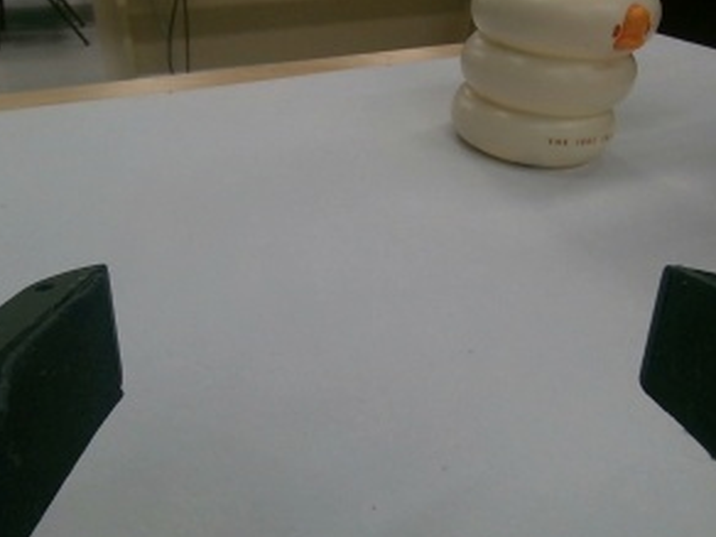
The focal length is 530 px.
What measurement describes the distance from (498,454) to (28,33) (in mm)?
3534

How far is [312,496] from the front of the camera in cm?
15.4

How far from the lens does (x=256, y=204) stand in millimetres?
279

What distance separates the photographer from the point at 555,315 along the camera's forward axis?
0.230 meters

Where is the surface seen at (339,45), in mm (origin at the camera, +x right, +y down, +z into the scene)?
(-59, -691, 1653)

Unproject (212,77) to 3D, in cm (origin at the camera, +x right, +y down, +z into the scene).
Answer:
(-13.3, -17.4, 47.9)

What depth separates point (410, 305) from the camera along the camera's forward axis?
0.227 metres

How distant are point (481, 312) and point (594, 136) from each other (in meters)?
0.162

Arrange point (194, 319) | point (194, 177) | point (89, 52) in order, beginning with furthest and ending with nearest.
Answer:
point (89, 52)
point (194, 177)
point (194, 319)

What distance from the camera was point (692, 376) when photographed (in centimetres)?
9.1

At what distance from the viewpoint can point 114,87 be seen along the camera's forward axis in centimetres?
44.6

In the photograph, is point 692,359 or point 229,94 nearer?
point 692,359

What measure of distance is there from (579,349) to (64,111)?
349 mm

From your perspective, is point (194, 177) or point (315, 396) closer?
point (315, 396)

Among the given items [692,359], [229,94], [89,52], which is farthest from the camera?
[89,52]

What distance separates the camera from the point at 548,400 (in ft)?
0.630

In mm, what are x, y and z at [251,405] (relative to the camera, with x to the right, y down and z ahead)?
(-36, 46, 177)

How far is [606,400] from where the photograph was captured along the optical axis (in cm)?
19.5

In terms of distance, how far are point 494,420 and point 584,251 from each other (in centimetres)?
12.7

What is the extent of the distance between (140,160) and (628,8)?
0.276m

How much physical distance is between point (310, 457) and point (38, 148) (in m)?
0.263

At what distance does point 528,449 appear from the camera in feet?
0.574

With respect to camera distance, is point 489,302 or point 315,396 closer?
point 315,396
